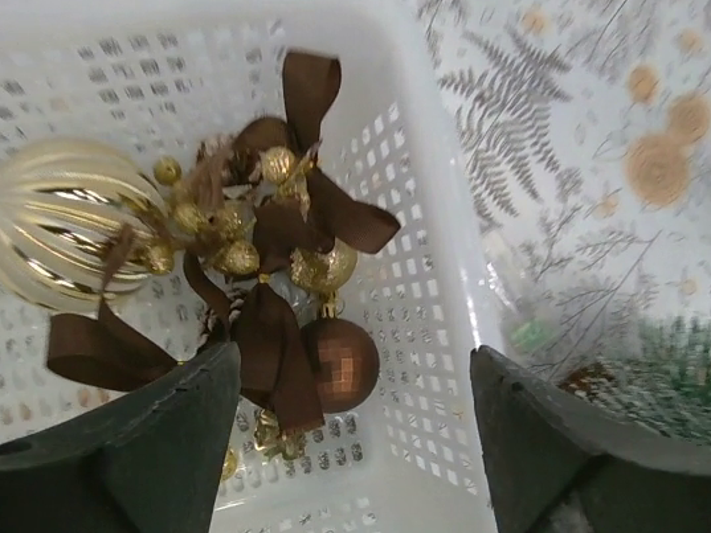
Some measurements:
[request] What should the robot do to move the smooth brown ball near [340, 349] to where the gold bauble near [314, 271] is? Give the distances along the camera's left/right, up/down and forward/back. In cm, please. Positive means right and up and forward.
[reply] [-1, 4, 1]
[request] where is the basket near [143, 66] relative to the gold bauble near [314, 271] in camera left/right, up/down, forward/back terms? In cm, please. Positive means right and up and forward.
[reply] [-6, 8, -5]
